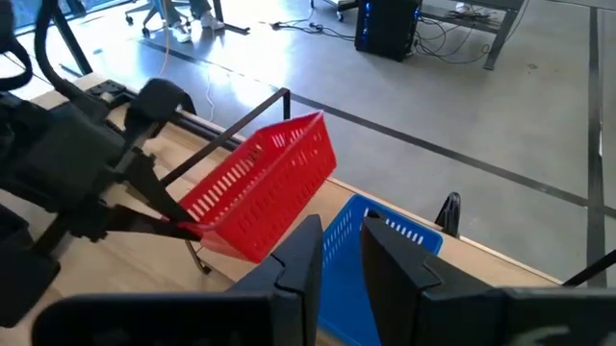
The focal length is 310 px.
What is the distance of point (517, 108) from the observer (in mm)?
2307

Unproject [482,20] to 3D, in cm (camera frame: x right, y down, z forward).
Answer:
(157.7, -143.3, 288.8)

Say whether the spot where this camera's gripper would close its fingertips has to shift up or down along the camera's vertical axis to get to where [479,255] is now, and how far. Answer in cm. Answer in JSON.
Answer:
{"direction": "down", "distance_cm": 8.6}

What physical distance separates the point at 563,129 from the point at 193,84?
274.9cm

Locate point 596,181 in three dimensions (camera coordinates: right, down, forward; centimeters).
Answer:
(166.1, 4.1, 181.8)

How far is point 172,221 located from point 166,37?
11.221 feet

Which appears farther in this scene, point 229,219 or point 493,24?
point 493,24

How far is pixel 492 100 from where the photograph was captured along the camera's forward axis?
236.7cm

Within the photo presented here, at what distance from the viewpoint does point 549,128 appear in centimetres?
215.4

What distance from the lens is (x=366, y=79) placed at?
2.542 meters

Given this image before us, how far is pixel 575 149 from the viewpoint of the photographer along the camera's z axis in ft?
6.594

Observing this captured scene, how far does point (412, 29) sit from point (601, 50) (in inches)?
79.93

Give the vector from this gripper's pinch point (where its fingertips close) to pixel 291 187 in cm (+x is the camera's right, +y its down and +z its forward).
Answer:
(-2.9, -0.7, 15.2)

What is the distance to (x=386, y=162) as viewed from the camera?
185.8 cm

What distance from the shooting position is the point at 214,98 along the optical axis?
7.700 feet

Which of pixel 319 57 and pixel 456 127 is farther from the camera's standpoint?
pixel 319 57

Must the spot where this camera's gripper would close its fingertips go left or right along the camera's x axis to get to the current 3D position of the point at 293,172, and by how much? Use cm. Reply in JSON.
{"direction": "left", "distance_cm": 2.7}

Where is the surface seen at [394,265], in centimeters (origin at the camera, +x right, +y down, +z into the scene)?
(1.9, 2.2, 7.4)

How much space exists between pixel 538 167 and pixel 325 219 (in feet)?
6.506

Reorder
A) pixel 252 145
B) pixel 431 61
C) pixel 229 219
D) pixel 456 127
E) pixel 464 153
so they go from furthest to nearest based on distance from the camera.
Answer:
1. pixel 431 61
2. pixel 456 127
3. pixel 464 153
4. pixel 252 145
5. pixel 229 219

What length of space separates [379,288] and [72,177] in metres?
0.212

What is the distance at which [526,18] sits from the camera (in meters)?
3.464

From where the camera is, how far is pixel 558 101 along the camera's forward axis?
7.840 feet

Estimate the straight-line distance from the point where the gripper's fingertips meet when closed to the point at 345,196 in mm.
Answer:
357

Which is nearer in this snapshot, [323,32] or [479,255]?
[479,255]

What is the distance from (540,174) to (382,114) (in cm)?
102.5

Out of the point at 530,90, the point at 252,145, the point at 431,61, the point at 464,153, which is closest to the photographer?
the point at 252,145
